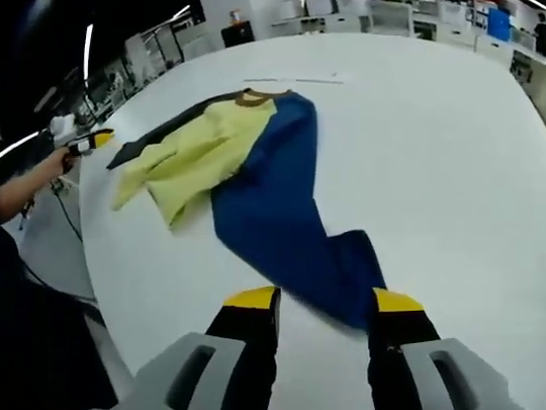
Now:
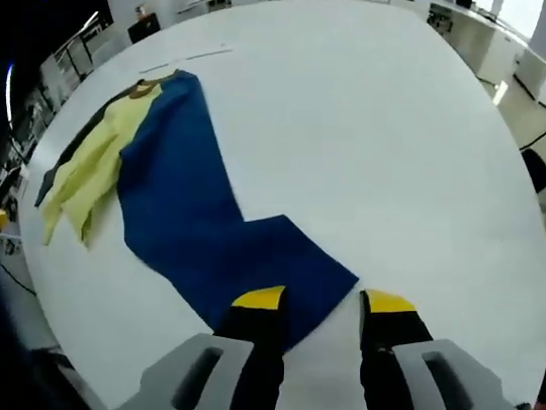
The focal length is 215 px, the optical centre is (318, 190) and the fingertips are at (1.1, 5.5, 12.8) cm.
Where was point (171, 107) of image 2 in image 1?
[289, 129]
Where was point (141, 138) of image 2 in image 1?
[258, 151]
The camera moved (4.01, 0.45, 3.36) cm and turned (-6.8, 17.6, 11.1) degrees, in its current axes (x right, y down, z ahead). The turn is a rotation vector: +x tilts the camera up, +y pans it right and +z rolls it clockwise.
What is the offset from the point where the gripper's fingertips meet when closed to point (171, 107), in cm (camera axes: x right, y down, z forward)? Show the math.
In image 1: (289, 129)
Lens distortion: too large to triangulate
Estimated depth ≈ 20.2 cm
Right of the camera ≈ -18.0 cm
Down from the camera ≈ -10.1 cm
Offset = (right, down, depth) - fingertips = (-18.0, -10.1, 20.2) - (1.1, 5.5, 12.8) = (-19.1, -15.6, 7.4) cm
Between the fingers? no
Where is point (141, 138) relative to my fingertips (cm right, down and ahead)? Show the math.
In image 1: (258, 151)
Lens distortion: too large to triangulate
Estimated depth ≈ 16.9 cm
Right of the camera ≈ -19.3 cm
Down from the camera ≈ -5.8 cm
Offset = (right, down, depth) - fingertips = (-19.3, -5.8, 16.9) - (1.1, 5.5, 12.8) = (-20.4, -11.3, 4.1) cm
Between the fingers? no
